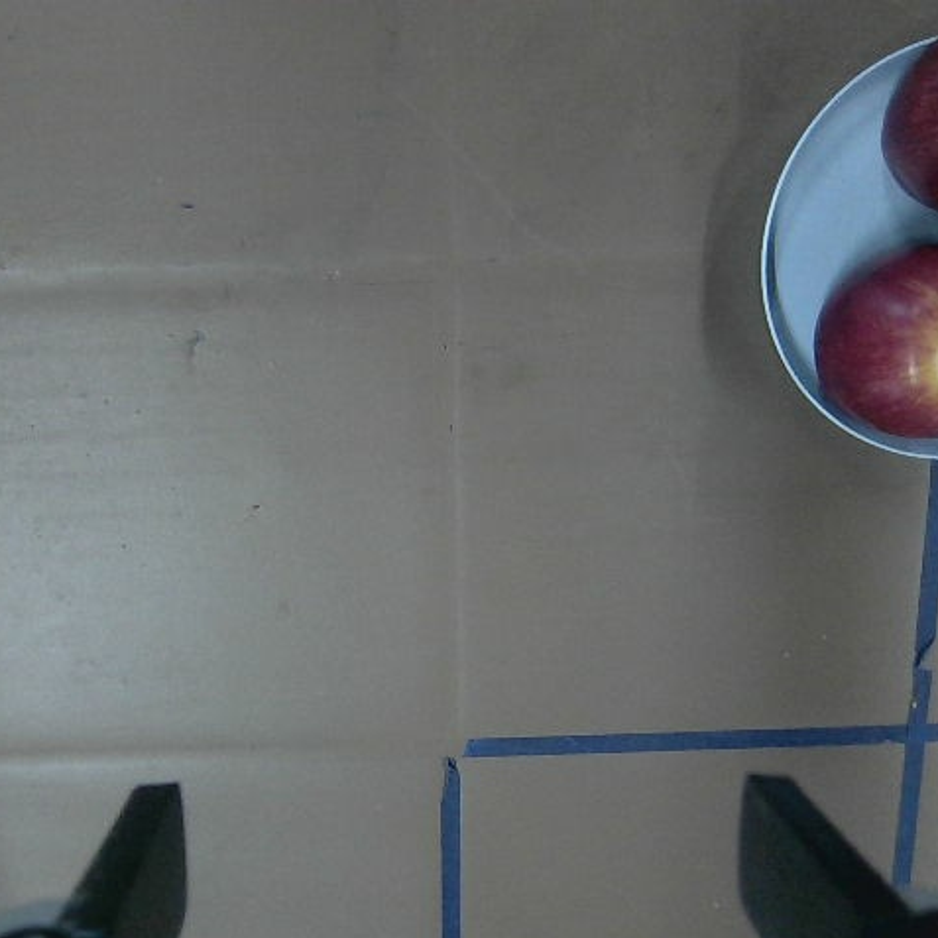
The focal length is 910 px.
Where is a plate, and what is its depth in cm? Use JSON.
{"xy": [842, 215], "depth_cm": 40.4}
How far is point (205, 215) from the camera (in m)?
0.409
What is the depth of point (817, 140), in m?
0.392
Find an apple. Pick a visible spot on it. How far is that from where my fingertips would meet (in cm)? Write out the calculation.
Where the fingertips would meet: at (458, 807), depth ≈ 16.0 cm
Apple: at (917, 333), depth ≈ 35.5 cm
Ahead = object depth − fingertip depth = 35.5 − 16.0 = 19.5 cm
Right of the fingertips ≈ 19.3 cm
Down from the fingertips ≈ -11.2 cm
Distance = √(ahead² + right² + down²) = √(19.5² + 19.3² + (-11.2)²) = 29.6 cm
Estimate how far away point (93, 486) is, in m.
0.433
